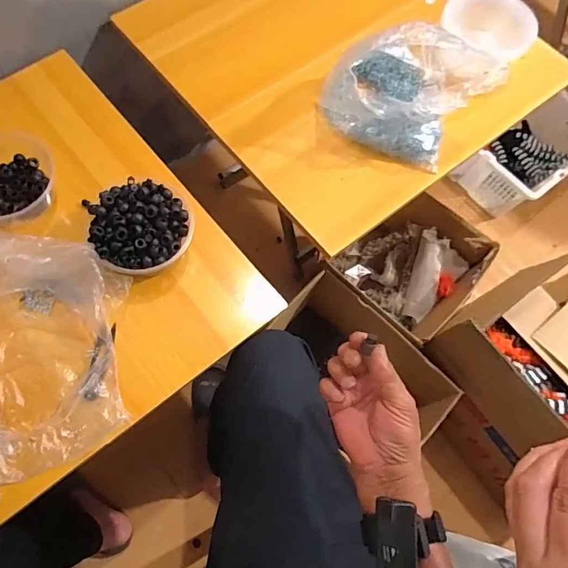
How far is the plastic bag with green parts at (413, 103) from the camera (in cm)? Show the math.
Edge pixels: (449, 32), (362, 147)
True size ~ 21.2 cm
Size in pixels = sqrt((449 - 362)**2 + (147 - 32)**2) = 144 px
Focal length ~ 430 px
Depth = focal length * true size / size in pixels = 430 * 21.2 / 144 = 63.3 cm
